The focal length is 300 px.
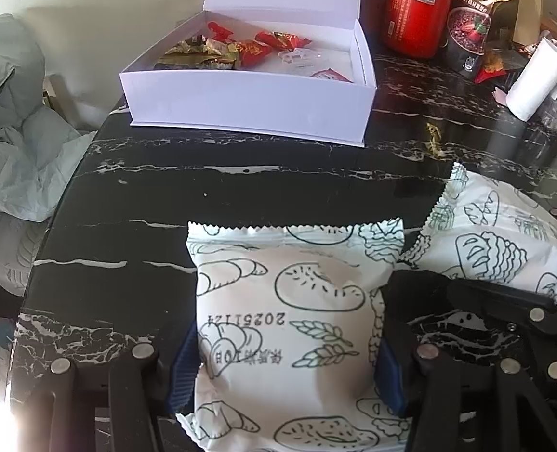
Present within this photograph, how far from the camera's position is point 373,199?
21.1cm

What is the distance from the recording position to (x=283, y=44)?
33.8cm

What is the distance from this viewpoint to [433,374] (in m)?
0.065

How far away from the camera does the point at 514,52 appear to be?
0.322 m

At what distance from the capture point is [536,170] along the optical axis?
24.8cm

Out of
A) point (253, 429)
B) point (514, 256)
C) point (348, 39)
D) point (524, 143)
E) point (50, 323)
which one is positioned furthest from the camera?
point (348, 39)

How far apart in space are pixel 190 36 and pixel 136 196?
0.821 ft

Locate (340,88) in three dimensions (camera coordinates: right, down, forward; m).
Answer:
(0.047, -0.104, 0.203)

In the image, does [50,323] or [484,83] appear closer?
[50,323]

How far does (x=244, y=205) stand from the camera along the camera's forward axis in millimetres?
205

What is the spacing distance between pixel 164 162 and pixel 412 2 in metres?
0.412

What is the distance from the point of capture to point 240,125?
9.74 inches

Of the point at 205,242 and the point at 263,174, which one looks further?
the point at 263,174

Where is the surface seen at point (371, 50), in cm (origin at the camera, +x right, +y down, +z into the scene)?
(14.5, -27.4, 38.8)

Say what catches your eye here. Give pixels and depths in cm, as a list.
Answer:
- puffy bread packet [291, 329]: 7.6 cm
- white box [247, 108]: 23.0 cm

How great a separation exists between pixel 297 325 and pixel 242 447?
3.9cm

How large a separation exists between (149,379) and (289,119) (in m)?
0.216

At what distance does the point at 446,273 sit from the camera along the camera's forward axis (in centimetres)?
11.0
